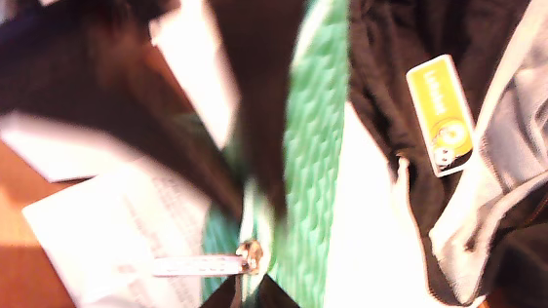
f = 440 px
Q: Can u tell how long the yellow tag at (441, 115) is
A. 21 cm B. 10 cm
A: B. 10 cm
